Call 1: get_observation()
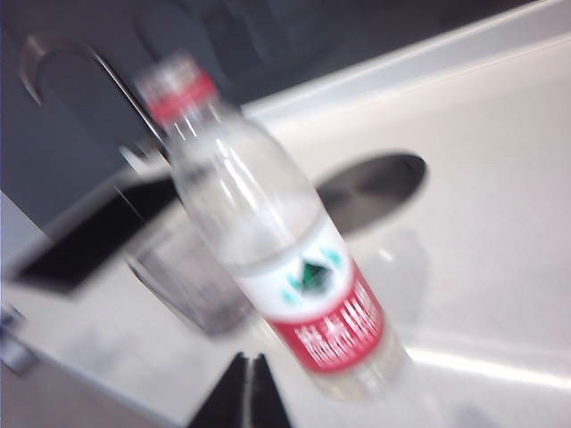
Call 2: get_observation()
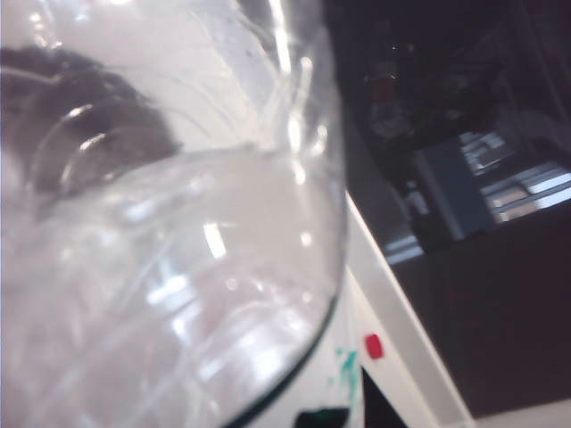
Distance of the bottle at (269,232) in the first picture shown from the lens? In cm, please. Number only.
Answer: 19.8
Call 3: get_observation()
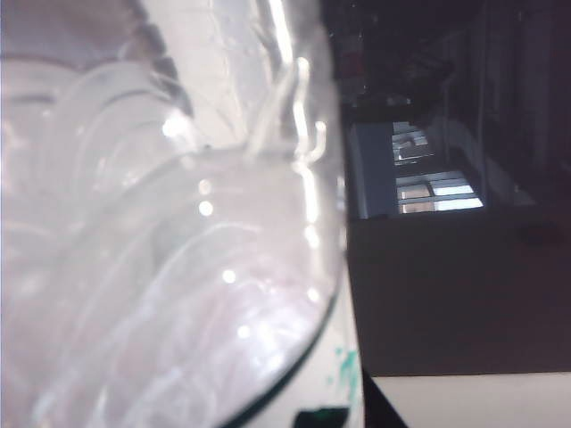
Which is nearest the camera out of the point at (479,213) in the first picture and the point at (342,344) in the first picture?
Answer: point at (342,344) in the first picture
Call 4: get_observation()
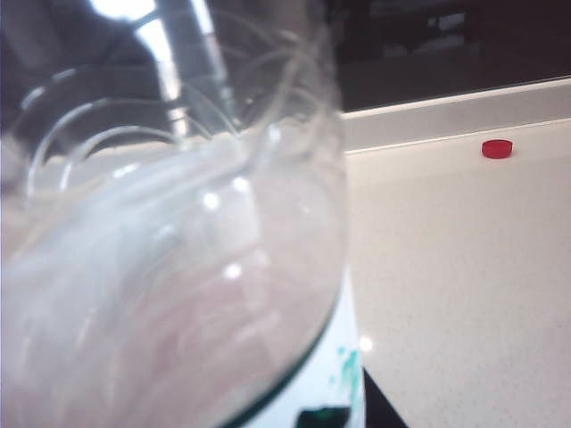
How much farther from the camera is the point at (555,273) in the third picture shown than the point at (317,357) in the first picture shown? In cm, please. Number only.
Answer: 35.8
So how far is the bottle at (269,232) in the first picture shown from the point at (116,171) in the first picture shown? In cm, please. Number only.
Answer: 129.4
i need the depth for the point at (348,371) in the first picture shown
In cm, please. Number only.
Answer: 23.7
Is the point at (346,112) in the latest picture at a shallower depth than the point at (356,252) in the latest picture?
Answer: No.
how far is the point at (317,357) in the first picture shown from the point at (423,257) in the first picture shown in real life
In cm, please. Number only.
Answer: 15.0
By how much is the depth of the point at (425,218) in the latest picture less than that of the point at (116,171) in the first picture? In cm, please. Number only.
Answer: 94.9
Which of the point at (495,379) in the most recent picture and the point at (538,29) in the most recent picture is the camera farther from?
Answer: point at (538,29) in the most recent picture
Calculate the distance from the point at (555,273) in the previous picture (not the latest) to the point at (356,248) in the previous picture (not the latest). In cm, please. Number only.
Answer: 28.5
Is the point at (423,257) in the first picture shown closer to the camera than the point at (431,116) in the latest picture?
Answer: Yes.
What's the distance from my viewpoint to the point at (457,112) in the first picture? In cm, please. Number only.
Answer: 51.1
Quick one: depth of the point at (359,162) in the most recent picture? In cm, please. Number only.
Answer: 56.3
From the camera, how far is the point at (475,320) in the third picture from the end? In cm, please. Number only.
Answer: 62.4
